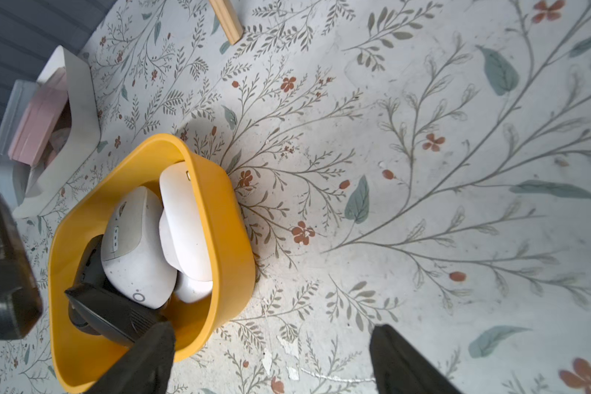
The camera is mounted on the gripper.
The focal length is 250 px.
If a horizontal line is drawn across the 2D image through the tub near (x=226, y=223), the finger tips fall below it.
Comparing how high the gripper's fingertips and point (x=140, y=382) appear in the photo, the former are higher.
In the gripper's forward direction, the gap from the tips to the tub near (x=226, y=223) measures 10.4 cm.
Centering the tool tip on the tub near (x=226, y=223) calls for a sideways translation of 3.9 cm left.
